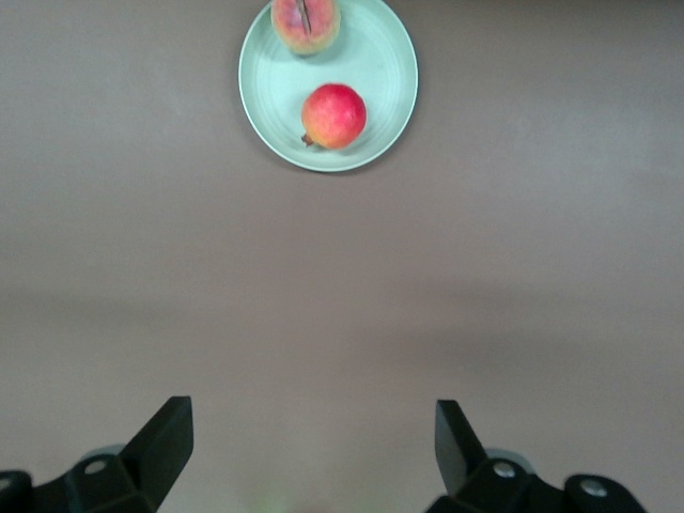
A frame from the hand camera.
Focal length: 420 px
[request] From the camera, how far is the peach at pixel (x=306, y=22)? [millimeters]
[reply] 466 mm
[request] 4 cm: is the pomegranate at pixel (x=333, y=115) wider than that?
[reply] yes
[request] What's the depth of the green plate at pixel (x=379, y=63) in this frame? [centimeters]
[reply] 54 cm
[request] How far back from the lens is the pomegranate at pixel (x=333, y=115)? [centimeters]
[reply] 49 cm
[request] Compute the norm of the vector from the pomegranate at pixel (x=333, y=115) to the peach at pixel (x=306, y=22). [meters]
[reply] 0.11 m
